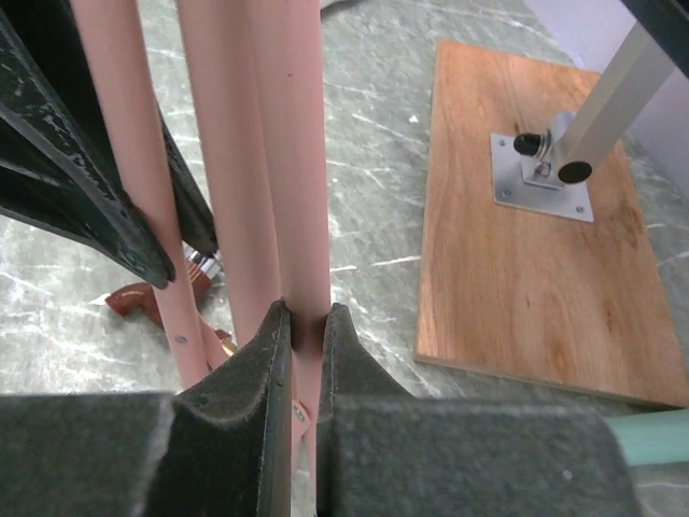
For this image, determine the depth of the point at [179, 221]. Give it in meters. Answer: 0.145 meters
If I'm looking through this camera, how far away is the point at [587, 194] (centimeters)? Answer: 47.8 centimeters
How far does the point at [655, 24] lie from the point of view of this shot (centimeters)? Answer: 14.0 centimeters
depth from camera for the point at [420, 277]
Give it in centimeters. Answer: 40.1 centimeters
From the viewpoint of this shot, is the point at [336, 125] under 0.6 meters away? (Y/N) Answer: Y
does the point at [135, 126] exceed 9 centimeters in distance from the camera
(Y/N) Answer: Y
